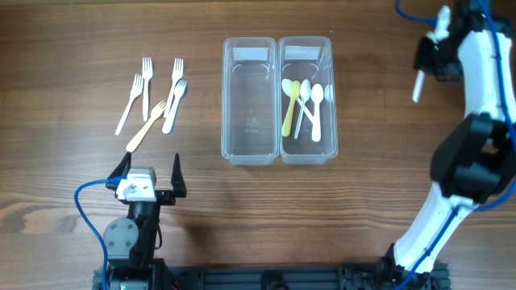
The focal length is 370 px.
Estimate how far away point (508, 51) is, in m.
0.574
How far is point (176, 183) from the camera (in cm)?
69.3
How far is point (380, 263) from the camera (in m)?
0.724
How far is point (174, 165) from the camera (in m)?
0.724
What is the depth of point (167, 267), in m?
0.715
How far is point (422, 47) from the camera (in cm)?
78.9
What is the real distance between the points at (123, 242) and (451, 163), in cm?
51.0
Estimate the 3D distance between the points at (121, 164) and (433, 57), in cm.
67.3
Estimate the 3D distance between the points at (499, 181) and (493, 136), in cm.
6.6
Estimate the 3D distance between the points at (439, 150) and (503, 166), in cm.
8.8
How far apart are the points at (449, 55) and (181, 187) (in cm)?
57.7
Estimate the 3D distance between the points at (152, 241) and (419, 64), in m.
0.652
